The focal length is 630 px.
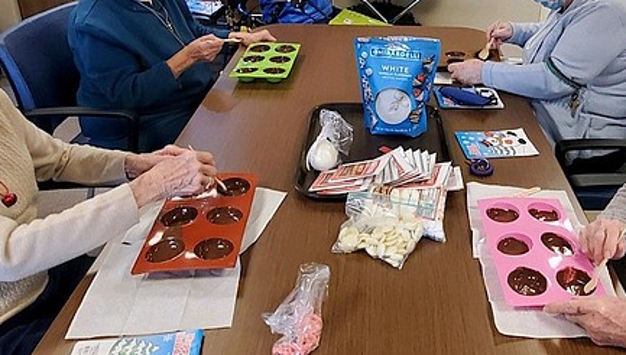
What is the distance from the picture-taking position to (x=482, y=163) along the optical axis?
138 centimetres

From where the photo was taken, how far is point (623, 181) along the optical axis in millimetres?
1568

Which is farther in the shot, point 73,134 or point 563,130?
point 73,134

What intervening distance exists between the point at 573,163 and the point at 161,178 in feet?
4.21

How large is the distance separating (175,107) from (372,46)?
3.28 feet

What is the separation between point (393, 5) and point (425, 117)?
7.54 ft

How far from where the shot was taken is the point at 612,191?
173 cm

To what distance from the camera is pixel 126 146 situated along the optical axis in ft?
6.70

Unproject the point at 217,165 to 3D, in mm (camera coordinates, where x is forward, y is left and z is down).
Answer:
(1449, 210, -30)

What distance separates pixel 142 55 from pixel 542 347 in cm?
159

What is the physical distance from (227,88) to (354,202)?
776 mm

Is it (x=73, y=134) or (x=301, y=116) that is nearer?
(x=301, y=116)

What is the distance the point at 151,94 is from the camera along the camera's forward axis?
2.03m

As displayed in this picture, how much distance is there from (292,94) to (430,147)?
51cm

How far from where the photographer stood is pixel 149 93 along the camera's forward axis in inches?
79.9

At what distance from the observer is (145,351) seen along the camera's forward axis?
96cm

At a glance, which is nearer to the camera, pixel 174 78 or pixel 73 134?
pixel 174 78

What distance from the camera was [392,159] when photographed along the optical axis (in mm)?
1334

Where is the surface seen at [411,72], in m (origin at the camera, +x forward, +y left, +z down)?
(1.42, -0.23, -0.24)

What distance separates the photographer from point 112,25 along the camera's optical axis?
198 cm

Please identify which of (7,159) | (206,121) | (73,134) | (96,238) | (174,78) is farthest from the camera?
(73,134)

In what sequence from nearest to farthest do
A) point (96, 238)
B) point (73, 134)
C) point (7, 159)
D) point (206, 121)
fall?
point (96, 238)
point (7, 159)
point (206, 121)
point (73, 134)

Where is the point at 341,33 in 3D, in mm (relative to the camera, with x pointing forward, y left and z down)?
(2385, -112, -555)
